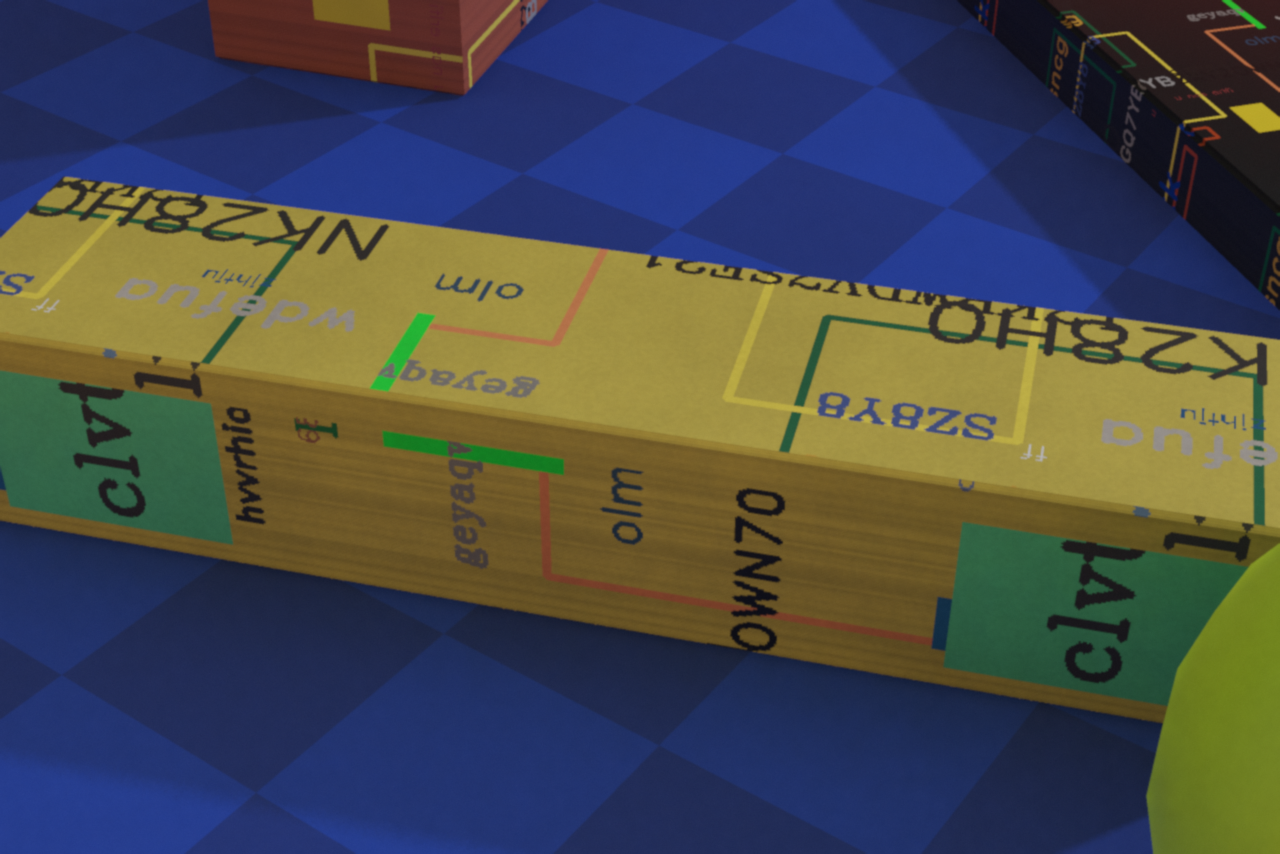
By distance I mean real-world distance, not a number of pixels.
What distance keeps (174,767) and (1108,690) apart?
0.124 m

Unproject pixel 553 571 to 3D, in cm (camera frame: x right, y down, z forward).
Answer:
(-1.2, 2.0, 27.0)

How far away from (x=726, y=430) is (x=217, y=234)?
91 millimetres

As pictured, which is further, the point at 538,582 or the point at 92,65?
the point at 92,65

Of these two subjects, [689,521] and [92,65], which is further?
[92,65]

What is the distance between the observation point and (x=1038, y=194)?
376 mm

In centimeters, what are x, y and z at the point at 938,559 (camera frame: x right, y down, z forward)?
(3.9, 1.7, 25.2)

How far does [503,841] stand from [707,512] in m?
0.051

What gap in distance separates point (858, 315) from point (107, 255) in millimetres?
112

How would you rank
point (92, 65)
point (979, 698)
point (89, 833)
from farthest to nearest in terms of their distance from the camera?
point (92, 65)
point (979, 698)
point (89, 833)

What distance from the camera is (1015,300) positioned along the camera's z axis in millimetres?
345

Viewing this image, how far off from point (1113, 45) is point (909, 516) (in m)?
0.179

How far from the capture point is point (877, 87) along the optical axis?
16.29 inches

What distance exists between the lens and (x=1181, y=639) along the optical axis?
25.0cm

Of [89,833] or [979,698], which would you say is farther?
[979,698]

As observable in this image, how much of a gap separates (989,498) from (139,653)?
0.393 ft

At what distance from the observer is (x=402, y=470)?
0.873 feet

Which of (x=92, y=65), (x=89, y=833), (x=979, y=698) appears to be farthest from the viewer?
(x=92, y=65)

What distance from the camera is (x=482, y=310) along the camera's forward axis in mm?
276

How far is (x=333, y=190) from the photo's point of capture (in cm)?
37.7

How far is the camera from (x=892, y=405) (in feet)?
0.845

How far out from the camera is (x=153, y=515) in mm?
284

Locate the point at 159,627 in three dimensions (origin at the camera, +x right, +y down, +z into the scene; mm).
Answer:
(-69, 29, 274)
